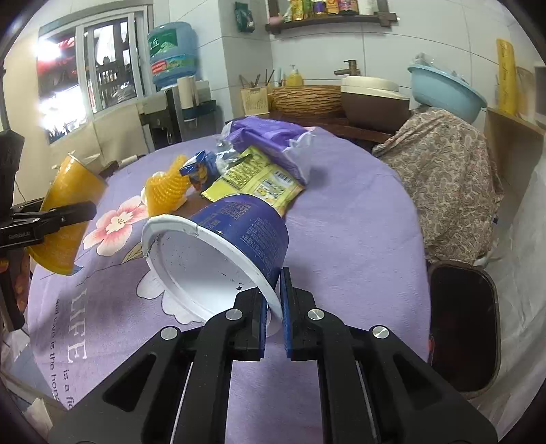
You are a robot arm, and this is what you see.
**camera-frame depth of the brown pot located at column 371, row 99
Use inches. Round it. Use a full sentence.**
The distance between the lens and the brown pot located at column 371, row 99 is 21 inches.

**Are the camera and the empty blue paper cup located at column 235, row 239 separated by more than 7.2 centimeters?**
Yes.

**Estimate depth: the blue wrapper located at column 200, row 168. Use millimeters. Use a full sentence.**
The z-distance from the camera to the blue wrapper located at column 200, row 168 is 242 millimeters.

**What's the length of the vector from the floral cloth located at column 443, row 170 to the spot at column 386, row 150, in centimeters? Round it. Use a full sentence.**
Between the floral cloth located at column 443, row 170 and the spot at column 386, row 150, the distance is 22 centimeters.

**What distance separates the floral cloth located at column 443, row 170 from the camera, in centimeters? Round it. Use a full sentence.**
From where the picture was taken, the floral cloth located at column 443, row 170 is about 50 centimeters away.

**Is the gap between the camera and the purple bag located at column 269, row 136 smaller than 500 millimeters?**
Yes.

